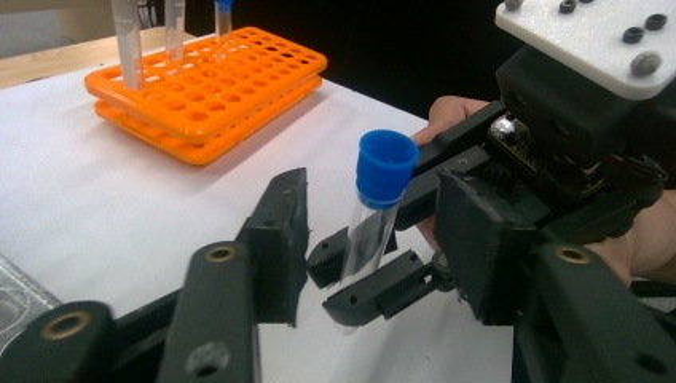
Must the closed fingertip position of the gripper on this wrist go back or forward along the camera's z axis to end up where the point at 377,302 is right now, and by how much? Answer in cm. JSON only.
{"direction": "forward", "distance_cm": 1.8}

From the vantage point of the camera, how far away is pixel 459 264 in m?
0.094

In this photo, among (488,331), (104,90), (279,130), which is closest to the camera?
(488,331)

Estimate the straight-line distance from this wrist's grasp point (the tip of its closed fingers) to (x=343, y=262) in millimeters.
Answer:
40

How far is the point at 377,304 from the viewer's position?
5.14 inches

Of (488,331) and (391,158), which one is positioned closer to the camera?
(391,158)

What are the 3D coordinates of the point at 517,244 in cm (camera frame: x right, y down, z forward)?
(3.9, 1.2, 7.5)

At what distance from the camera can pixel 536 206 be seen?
0.133 m

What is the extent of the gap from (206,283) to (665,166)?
6.04 inches

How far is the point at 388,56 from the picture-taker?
1.016 meters

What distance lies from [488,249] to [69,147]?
1.118ft

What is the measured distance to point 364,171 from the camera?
0.331ft

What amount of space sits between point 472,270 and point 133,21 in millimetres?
300

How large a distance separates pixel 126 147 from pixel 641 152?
350 mm

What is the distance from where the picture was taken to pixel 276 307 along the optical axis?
8.1 cm

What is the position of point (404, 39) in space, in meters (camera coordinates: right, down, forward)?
(0.186, -0.426, 0.963)

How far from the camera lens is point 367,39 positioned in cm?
102.6

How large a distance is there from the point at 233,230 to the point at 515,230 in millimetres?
226

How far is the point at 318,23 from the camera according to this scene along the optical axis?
1.097 metres

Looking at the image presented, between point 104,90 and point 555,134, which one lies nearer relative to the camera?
point 555,134

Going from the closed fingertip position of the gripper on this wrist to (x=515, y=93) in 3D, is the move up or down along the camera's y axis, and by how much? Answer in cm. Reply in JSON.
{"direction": "up", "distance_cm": 4.1}

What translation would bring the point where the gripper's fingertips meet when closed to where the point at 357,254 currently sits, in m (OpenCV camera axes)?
(-0.002, 0.021, 0.016)

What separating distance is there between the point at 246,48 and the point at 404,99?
0.724m

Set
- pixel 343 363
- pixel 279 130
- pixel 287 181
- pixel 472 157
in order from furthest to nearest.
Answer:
1. pixel 279 130
2. pixel 343 363
3. pixel 472 157
4. pixel 287 181

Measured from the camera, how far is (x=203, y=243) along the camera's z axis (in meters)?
0.251

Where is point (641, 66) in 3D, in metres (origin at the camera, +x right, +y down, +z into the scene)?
(0.086, -0.035, 0.097)

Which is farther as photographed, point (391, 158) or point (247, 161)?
point (247, 161)
